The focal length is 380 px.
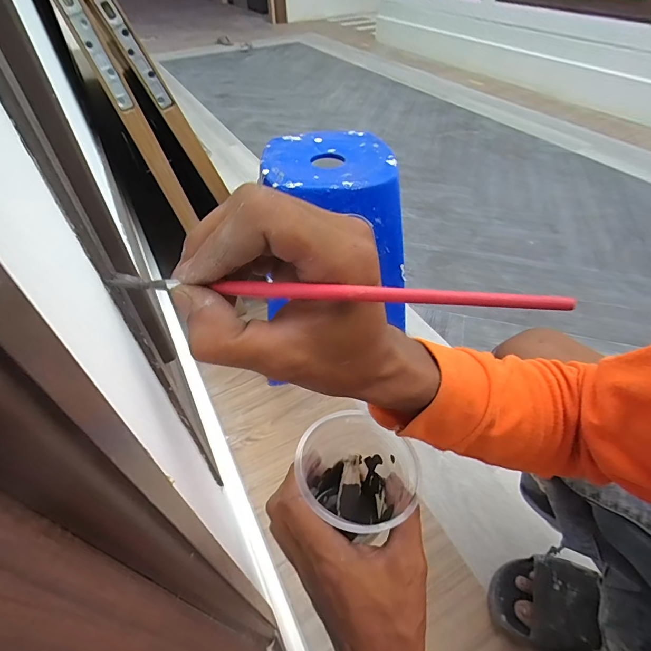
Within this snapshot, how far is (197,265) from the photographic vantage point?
156 mm

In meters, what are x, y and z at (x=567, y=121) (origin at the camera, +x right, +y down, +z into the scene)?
(1.384, -1.167, 2.178)

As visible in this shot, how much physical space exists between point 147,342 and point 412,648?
253 mm

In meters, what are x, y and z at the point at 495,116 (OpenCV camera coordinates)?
(1.025, -1.264, 2.300)

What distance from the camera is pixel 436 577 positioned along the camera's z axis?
66.2 centimetres

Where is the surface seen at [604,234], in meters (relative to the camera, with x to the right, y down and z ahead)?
(0.996, -0.325, 1.359)

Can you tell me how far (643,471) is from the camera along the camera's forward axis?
0.858 ft

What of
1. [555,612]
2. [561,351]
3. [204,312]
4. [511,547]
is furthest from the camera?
[511,547]

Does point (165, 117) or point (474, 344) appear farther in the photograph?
point (474, 344)

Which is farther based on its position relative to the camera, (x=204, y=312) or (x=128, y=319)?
(x=128, y=319)

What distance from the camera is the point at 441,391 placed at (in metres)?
0.246

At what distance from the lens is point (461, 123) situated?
2310 mm

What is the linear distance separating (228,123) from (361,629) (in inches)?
105.09

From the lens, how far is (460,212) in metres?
1.510

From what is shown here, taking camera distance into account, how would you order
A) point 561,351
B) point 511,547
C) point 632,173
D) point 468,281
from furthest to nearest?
1. point 632,173
2. point 468,281
3. point 511,547
4. point 561,351

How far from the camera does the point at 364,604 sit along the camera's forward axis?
251mm

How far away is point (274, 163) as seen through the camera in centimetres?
70.0

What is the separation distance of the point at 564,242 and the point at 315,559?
4.672ft

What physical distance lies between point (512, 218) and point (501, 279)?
1.380ft

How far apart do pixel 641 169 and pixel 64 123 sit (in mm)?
2284

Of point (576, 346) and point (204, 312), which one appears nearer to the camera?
point (204, 312)

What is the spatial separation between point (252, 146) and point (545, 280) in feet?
5.280

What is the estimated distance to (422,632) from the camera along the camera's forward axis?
0.821ft
